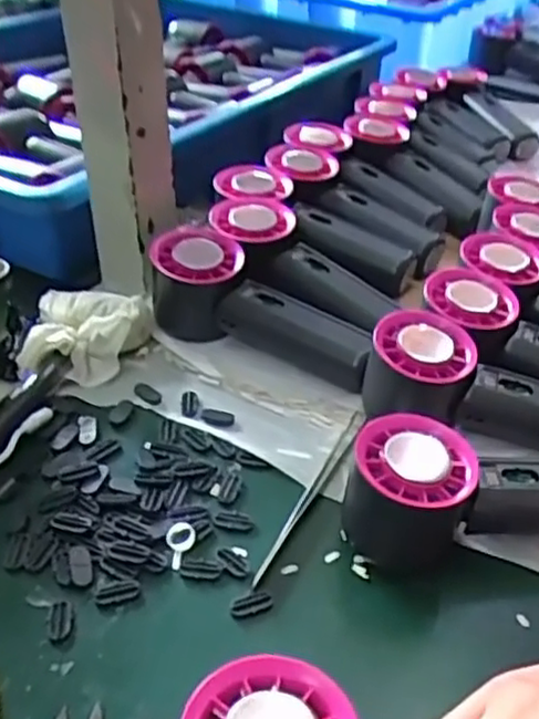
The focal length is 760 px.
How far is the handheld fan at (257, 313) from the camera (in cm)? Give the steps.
Edges: (152, 271), (370, 338)
Real size parallel to the image plane ≈ 14.4 cm
Size in the image = sqrt((370 - 152)^2 + (338 - 271)^2) = 228 px
Depth = focal length * real size / size in the image = 760 * 14.4 / 228 = 48.0 cm
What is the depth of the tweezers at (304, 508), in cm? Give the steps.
Edges: (361, 417), (251, 588)
Real size parallel to the image plane ≈ 10.5 cm
Size in the image = sqrt((361 - 251)^2 + (588 - 417)^2) = 203 px
Depth = focal length * real size / size in the image = 760 * 10.5 / 203 = 39.3 cm
